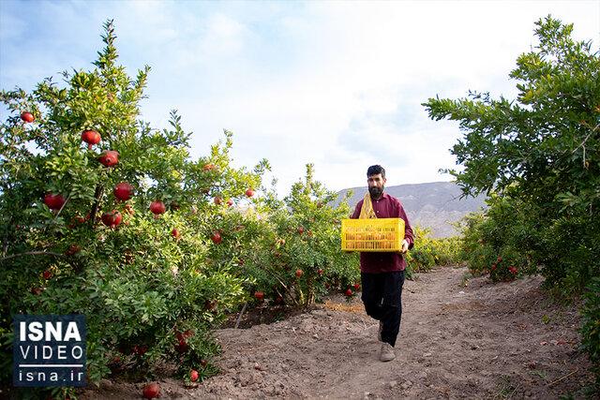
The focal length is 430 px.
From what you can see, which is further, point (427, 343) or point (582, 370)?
point (427, 343)

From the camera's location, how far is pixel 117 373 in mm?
3975

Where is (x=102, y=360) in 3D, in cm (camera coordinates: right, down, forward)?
(-139, 113, 305)

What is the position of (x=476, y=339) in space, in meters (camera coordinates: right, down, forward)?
(2.09, 1.65, 5.11)

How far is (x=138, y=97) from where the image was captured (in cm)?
409

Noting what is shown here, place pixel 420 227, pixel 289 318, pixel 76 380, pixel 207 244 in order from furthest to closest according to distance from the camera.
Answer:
pixel 420 227
pixel 289 318
pixel 207 244
pixel 76 380

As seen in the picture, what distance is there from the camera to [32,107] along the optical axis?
3.98 m

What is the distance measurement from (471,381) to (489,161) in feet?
6.77

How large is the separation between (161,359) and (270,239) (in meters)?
2.93

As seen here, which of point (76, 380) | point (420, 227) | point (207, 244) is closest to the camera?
point (76, 380)

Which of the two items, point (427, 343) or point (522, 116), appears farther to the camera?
point (427, 343)

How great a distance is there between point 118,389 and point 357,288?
5996 millimetres

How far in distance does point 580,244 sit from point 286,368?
10.2ft

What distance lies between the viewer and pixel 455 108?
356cm

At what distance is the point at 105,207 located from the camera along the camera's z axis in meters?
3.48

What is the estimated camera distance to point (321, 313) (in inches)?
272

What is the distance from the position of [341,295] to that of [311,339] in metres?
3.32

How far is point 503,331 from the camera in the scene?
553 cm

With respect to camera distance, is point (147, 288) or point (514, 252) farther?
point (514, 252)

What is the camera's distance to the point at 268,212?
6.91 meters

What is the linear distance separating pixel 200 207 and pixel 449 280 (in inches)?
388

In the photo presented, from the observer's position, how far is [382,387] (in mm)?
3988

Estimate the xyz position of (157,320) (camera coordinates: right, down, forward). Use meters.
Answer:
(-1.16, 0.98, 3.52)
